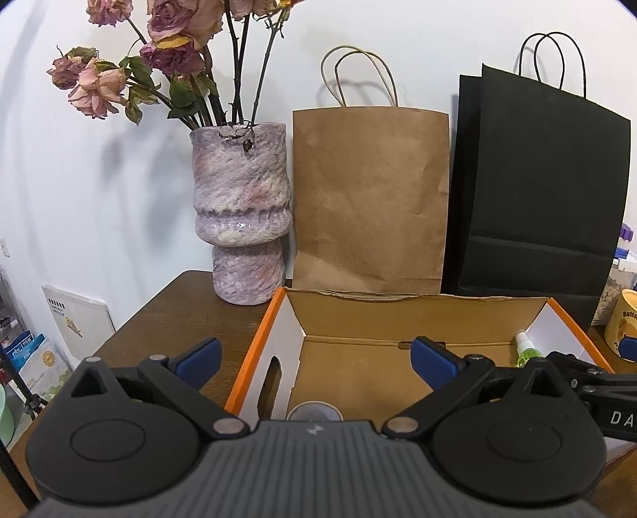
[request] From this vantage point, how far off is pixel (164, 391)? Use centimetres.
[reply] 7.0 cm.
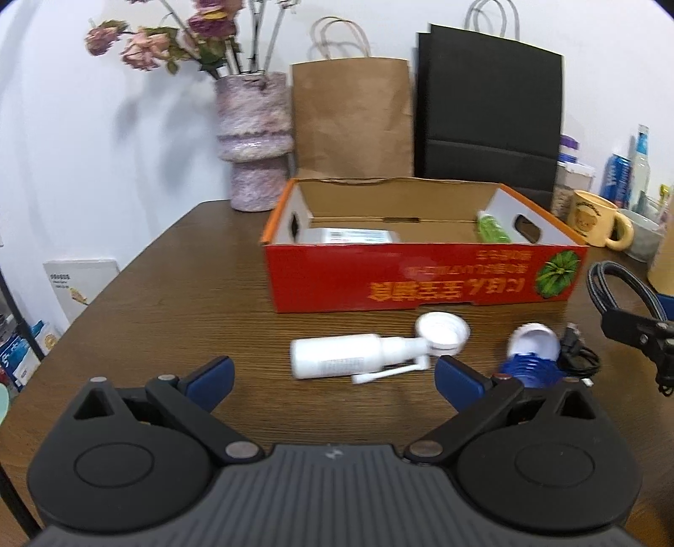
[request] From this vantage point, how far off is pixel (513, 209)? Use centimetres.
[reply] 39.5 cm.
